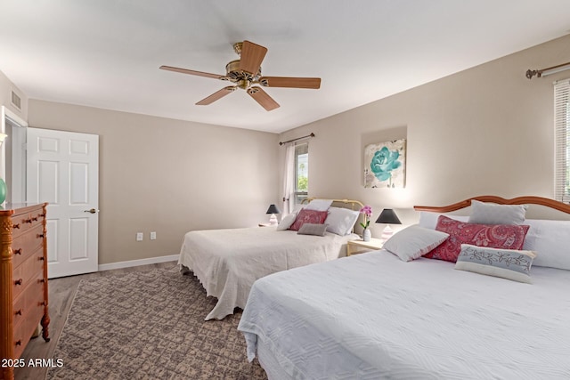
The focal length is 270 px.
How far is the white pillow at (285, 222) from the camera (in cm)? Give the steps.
Edges: (293, 212), (280, 230)
Actual size ≈ 33.6 cm
Apparent size = √((293 - 280)² + (230 - 212)²) = 22 px
Depth = focal length × actual size / apparent size = 270 × 33.6 / 22 = 412.4 cm
